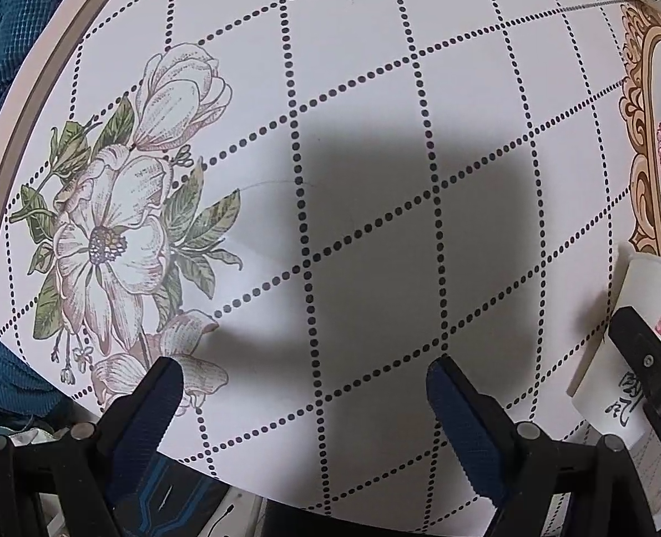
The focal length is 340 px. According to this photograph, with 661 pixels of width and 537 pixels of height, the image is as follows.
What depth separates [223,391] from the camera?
5.79 inches

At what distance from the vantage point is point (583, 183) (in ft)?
0.489

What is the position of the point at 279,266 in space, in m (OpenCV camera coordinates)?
(-0.021, -0.001, 0.142)

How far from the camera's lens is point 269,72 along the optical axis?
13.2 cm

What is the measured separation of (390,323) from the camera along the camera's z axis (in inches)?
5.85

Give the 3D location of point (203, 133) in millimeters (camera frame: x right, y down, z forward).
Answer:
(-55, -59, 134)

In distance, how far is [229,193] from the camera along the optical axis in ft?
0.452

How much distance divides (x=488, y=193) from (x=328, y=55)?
9.7cm

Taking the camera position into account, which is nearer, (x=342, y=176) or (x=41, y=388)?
(x=342, y=176)

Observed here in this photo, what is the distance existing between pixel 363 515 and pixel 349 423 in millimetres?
70

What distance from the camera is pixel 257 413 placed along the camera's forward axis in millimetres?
149

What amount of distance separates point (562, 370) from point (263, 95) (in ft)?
0.708

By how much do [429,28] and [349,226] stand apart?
11.0 cm

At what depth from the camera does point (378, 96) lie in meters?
0.136

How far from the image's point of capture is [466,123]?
14.1 cm

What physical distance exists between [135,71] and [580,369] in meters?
0.298

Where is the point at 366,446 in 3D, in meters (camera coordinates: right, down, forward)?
(0.019, 0.090, 0.155)

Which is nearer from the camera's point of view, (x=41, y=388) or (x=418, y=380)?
(x=418, y=380)

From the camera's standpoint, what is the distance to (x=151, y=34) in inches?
4.93

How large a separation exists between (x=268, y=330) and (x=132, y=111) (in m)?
0.123
